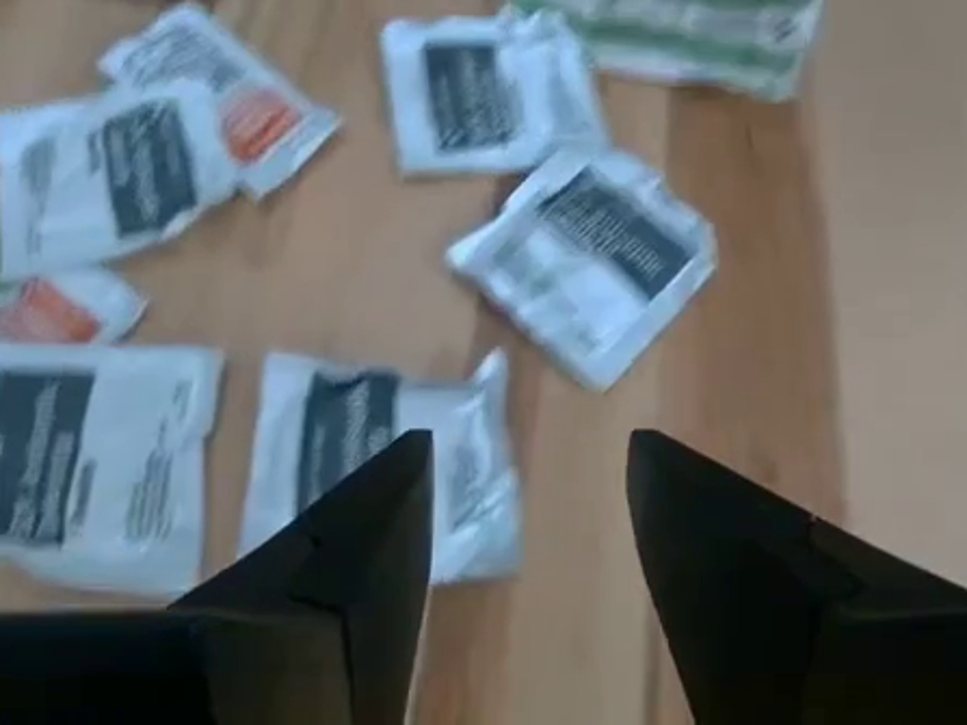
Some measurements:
A tool is carried from the green-white strip packet located at [673, 31] straight over to the white antiseptic towelette packet located at [275, 126]. Does it head left or right in the picture?
[a] left
[b] right
Answer:
a
In a swap of the white antiseptic towelette packet located at [275, 126] and the green-white strip packet located at [673, 31], is the white antiseptic towelette packet located at [275, 126]'s trip across the image toward the right or left?
[a] left
[b] right
Answer:
b
